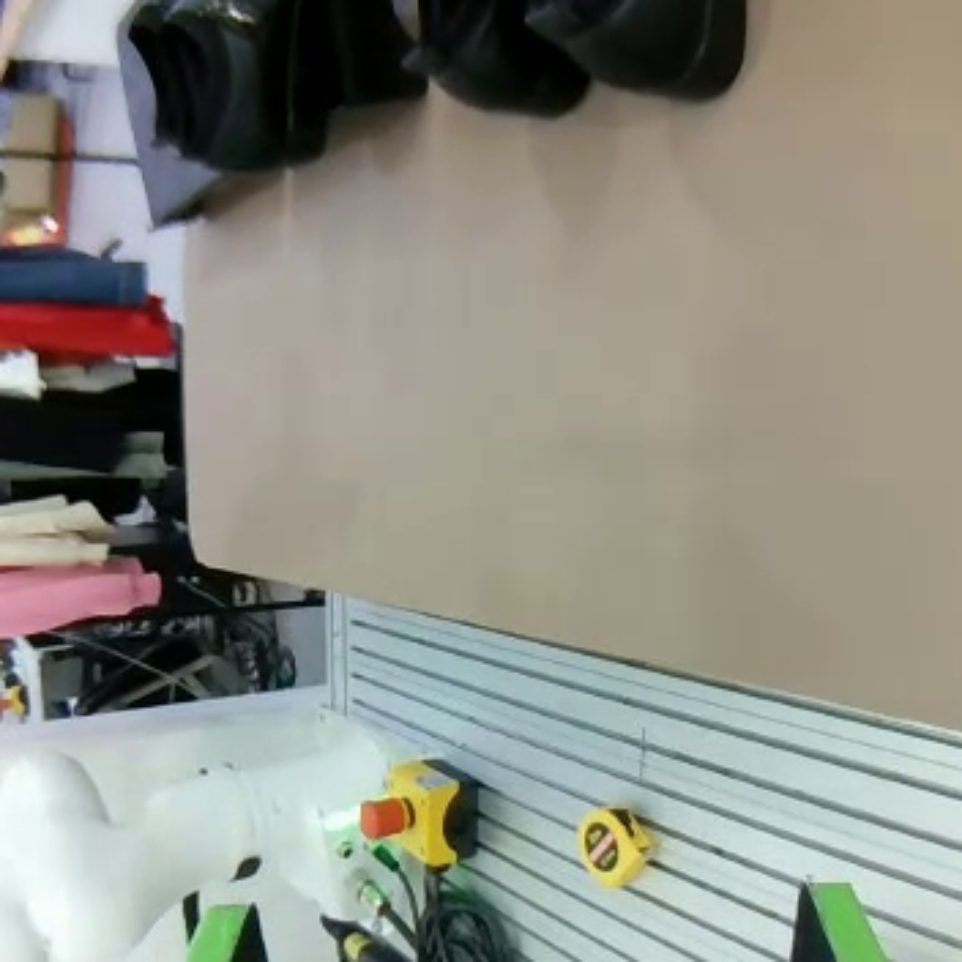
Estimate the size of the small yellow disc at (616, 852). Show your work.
Real span ≈ 6.2 cm
Edges: (616, 807), (616, 886)
Span in the image = 886 - 807 = 79 px
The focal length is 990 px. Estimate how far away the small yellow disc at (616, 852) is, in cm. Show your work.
Distance = focal length × real span / span in the image = 990 × 6.2 / 79 = 77.7 cm
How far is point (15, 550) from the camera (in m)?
1.75
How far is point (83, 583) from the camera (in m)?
1.84
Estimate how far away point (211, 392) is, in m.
1.00
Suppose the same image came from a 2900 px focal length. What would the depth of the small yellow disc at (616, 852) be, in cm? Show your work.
Distance = focal length × real span / span in the image = 2900 × 6.2 / 79 = 227.6 cm
